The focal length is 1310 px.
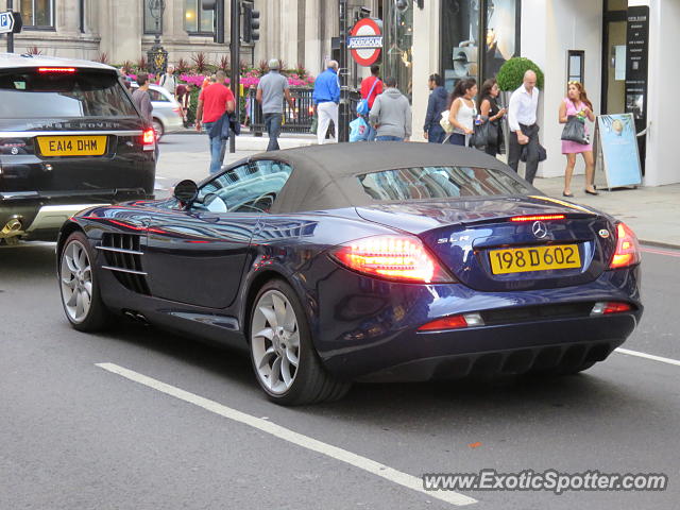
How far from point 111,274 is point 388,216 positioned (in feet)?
8.57

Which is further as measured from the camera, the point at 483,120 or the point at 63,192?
the point at 483,120

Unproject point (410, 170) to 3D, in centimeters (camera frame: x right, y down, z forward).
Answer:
(38, -45, 699)

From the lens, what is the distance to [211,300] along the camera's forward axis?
7.16 meters

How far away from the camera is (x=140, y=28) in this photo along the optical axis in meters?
59.3

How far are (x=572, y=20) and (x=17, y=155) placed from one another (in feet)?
43.9

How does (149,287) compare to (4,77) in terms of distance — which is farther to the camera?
(4,77)

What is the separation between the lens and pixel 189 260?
7.35 meters

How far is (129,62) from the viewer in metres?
54.9

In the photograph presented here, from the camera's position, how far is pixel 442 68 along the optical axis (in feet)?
80.7

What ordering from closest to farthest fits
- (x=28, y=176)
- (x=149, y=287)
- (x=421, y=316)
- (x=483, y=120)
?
(x=421, y=316)
(x=149, y=287)
(x=28, y=176)
(x=483, y=120)

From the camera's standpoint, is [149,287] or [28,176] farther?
[28,176]

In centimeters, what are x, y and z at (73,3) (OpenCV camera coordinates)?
(-1178, -1112, 5781)

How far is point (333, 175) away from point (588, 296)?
58.4 inches

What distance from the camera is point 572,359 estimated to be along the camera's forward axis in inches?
253

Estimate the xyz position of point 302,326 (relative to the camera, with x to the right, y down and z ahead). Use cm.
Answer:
(-18, 35, 631)

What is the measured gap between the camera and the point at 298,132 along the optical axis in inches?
1460

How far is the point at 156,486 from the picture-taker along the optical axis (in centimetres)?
525

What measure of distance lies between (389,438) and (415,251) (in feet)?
2.85

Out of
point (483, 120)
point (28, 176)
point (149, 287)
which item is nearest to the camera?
point (149, 287)

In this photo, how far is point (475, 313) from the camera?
19.6 ft

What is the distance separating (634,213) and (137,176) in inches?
300

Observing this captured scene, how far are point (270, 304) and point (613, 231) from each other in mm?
1760
